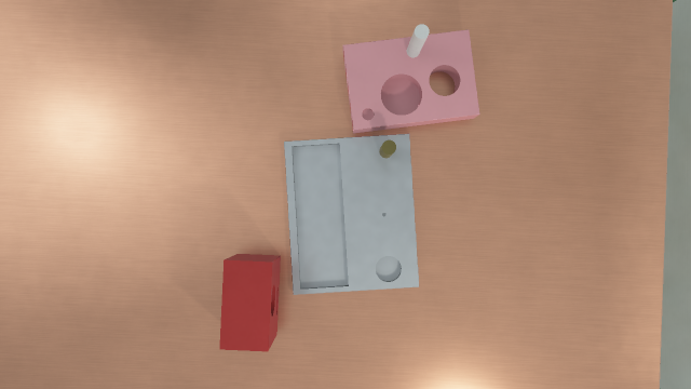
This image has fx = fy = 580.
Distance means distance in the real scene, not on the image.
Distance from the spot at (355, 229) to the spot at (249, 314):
5.8 inches
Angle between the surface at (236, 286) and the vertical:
90 degrees
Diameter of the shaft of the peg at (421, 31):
0.5 inches
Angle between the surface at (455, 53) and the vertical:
90 degrees
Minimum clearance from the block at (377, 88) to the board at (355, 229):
0.2 inches
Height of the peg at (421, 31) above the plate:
2.7 inches
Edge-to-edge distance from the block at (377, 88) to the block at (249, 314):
6.2 inches
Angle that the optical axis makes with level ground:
89 degrees
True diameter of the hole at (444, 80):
1.3 inches
